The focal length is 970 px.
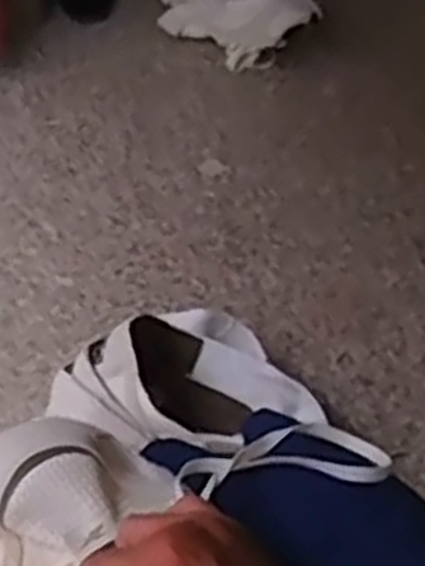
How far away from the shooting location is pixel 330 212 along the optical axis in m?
1.276

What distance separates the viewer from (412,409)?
108.1 cm

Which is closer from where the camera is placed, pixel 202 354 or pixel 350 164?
pixel 202 354

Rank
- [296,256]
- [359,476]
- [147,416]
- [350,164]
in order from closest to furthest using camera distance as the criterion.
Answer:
[359,476], [147,416], [296,256], [350,164]

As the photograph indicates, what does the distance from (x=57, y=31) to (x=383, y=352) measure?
2.502ft

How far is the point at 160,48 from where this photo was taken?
147.7cm

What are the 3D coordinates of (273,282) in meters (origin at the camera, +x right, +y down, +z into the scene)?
(0.072, -0.001, 1.188)

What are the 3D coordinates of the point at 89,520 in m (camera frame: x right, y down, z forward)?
(-0.061, 0.118, 0.479)

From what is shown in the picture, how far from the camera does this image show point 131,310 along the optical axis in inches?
45.18

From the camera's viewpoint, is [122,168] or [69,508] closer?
[69,508]

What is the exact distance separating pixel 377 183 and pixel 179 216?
267mm

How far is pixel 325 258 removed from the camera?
121.8 centimetres

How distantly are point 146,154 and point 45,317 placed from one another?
0.312m

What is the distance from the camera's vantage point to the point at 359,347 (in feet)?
3.720

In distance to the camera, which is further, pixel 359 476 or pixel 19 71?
pixel 19 71

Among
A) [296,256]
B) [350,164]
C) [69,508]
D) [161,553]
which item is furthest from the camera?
[350,164]

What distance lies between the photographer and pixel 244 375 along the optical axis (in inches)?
39.56

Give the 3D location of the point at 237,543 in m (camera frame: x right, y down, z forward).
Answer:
(0.011, 0.112, 0.421)

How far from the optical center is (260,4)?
1391 millimetres

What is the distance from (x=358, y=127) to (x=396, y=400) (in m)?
0.480

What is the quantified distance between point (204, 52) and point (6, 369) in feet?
2.083

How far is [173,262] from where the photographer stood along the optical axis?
3.932 feet

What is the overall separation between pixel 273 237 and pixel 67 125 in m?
0.343
